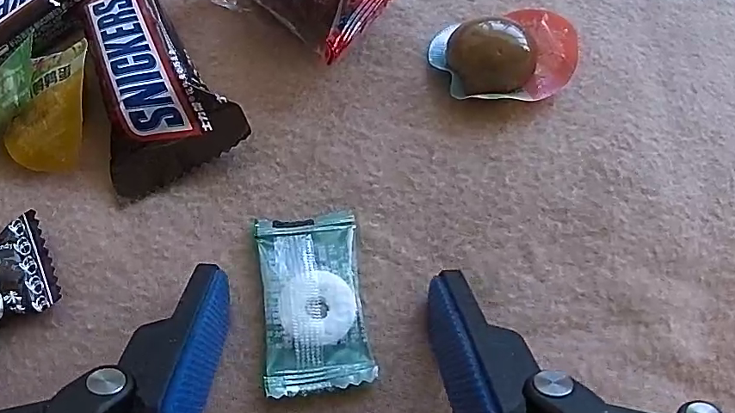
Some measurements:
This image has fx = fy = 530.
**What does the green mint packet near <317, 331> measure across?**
23 millimeters.

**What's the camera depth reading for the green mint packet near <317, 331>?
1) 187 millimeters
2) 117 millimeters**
2

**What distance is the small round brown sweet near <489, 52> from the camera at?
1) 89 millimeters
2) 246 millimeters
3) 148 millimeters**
3

